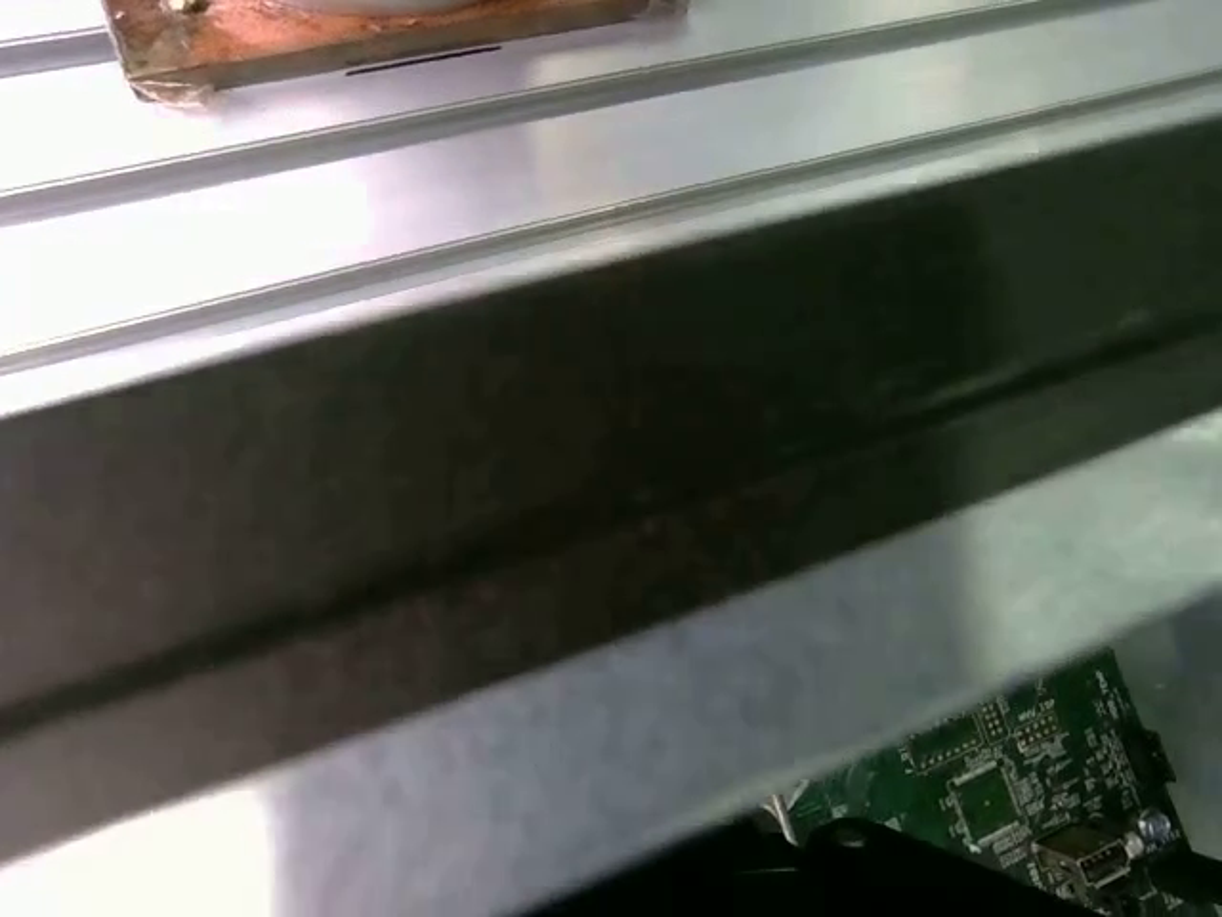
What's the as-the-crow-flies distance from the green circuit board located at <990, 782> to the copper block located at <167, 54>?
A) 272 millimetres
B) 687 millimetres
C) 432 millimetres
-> A)
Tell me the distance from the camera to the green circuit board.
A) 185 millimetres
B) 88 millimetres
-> A)
